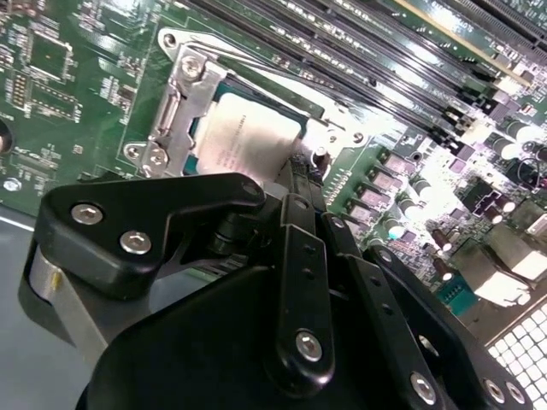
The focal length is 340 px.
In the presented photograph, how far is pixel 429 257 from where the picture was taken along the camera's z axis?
0.20 meters

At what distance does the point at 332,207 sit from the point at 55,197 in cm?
13.6

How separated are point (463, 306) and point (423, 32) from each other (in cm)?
15.6

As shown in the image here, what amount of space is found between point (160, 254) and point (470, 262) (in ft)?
0.58

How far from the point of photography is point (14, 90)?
0.15 m

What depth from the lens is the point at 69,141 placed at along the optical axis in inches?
6.45

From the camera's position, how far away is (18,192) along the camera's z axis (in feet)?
0.58

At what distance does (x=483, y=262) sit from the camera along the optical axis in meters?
0.18

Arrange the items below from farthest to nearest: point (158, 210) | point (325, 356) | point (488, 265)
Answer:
point (488, 265), point (158, 210), point (325, 356)

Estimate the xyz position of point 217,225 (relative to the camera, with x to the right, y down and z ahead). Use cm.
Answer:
(-1.7, 0.7, 10.6)

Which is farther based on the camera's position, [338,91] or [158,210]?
[338,91]

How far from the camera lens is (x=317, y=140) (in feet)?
0.51

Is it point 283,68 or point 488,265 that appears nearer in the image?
point 283,68

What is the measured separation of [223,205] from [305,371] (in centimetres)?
5.5

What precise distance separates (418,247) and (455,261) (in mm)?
24

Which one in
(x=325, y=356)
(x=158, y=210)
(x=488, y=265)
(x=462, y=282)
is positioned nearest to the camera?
(x=325, y=356)

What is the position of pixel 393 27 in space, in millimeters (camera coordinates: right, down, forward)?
(49, -71, 136)

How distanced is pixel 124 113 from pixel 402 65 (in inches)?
4.97

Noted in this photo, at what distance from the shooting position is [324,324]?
69 millimetres

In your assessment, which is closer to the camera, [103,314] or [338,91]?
[103,314]

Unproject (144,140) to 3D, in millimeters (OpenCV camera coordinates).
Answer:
(-61, -30, 164)

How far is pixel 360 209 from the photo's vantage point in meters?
0.17

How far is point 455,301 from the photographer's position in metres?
0.20
